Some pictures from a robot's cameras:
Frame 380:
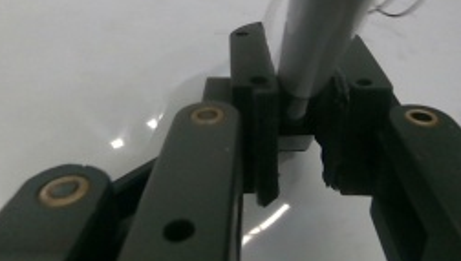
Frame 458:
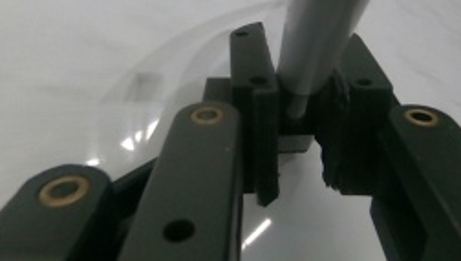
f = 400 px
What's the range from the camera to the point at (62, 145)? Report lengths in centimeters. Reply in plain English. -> The point at (62, 145) is at a depth of 9.6 cm.
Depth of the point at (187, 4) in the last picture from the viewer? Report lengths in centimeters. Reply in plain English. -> Looking through the camera, the point at (187, 4) in the last picture is about 11.8 cm away.
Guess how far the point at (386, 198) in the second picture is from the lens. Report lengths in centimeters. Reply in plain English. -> The point at (386, 198) in the second picture lies at roughly 7.8 cm from the camera.
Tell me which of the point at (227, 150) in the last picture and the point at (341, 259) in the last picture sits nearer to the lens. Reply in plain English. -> Of the point at (227, 150) in the last picture and the point at (341, 259) in the last picture, nearest the camera position is the point at (227, 150) in the last picture.
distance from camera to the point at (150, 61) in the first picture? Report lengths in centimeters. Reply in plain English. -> The camera sees the point at (150, 61) in the first picture at a depth of 11.0 cm.
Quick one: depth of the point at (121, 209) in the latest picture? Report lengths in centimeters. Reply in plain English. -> The depth at the point at (121, 209) in the latest picture is 7.4 cm.
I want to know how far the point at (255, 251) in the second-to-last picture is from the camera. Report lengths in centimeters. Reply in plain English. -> The point at (255, 251) in the second-to-last picture sits 11.0 cm from the camera.
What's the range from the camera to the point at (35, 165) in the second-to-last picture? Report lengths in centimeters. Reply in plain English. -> The camera is separated from the point at (35, 165) in the second-to-last picture by 9.5 cm.
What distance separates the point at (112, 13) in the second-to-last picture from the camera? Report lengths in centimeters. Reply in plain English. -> The camera's distance to the point at (112, 13) in the second-to-last picture comes out to 10.9 cm.
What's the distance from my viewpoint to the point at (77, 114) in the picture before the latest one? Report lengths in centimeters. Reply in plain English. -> Seen from the camera, the point at (77, 114) in the picture before the latest one lies at a depth of 10.1 cm.
